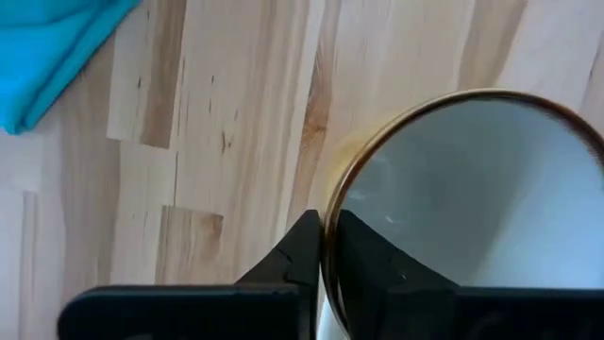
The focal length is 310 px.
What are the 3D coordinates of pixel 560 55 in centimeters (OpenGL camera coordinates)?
(14.5, 6.6, -17.1)

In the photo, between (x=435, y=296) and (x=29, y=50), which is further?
(x=29, y=50)

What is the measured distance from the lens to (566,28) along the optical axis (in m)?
0.168

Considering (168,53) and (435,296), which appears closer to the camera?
(435,296)

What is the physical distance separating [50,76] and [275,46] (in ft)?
0.442

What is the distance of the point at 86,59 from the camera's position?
0.597 ft

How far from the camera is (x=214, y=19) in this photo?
177 mm

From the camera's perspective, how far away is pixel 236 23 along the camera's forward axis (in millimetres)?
177

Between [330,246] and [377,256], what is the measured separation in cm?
2.3

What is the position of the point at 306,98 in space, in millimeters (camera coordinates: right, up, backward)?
(1, 44, -183)

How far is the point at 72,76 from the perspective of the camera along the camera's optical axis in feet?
0.601

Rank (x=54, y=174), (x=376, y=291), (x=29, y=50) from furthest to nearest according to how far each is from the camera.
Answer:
(x=54, y=174), (x=29, y=50), (x=376, y=291)

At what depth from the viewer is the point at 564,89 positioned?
0.571 ft

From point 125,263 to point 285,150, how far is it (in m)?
0.136

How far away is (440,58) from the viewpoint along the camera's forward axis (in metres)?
0.175

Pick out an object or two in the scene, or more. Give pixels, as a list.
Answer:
- cream-yellow mug (472, 208)

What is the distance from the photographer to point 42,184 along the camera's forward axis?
0.658 feet

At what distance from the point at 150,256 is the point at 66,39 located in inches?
5.54
